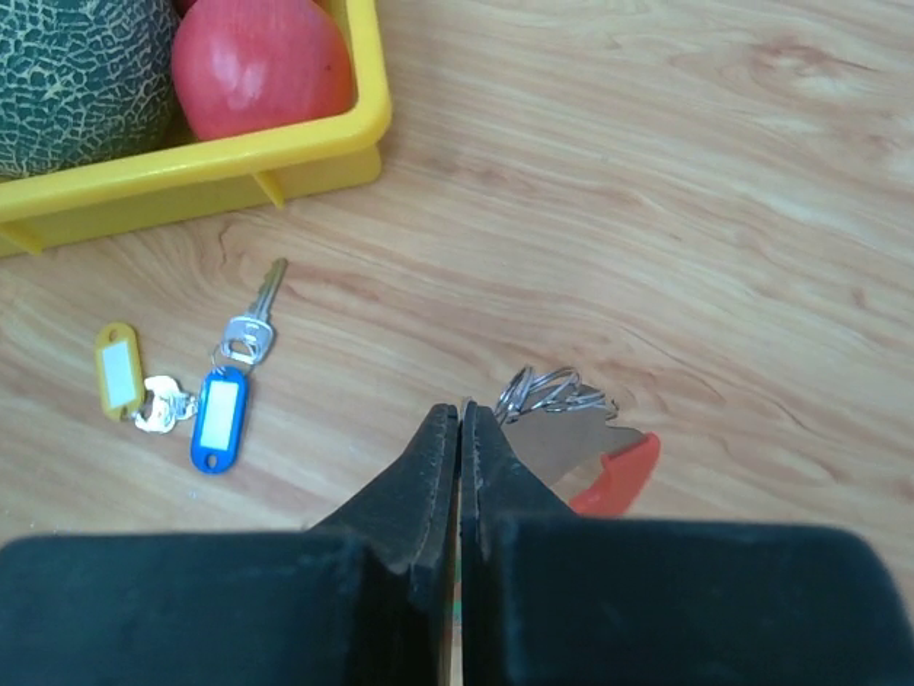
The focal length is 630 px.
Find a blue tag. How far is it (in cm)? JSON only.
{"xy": [223, 392], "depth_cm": 28.4}
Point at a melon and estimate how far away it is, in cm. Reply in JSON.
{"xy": [26, 80], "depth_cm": 23.0}
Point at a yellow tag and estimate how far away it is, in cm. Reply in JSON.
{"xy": [120, 377], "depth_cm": 29.2}
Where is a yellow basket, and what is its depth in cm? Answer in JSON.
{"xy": [9, 217], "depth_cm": 26.0}
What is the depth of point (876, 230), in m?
0.280
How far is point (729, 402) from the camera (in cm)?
26.6
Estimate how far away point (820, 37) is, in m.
0.309
